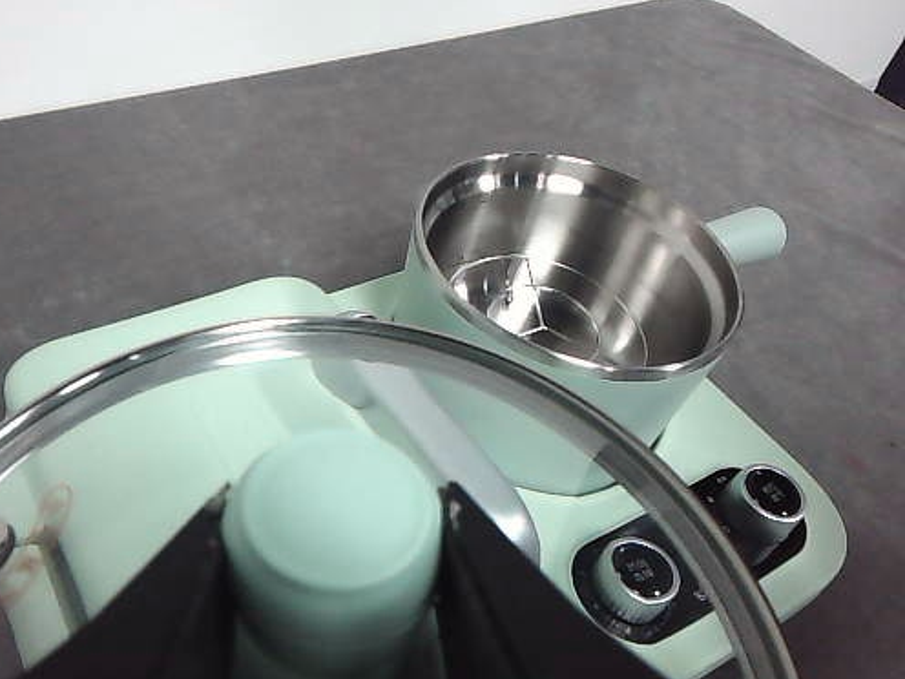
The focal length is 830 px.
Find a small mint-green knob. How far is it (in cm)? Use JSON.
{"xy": [331, 519], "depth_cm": 10.8}
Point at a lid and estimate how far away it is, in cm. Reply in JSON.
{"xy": [376, 526], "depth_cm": 10.7}
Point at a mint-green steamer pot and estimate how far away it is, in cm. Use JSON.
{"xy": [550, 261], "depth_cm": 47.2}
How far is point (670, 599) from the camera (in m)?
0.34
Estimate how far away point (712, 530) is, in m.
0.16
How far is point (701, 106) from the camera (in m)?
0.80
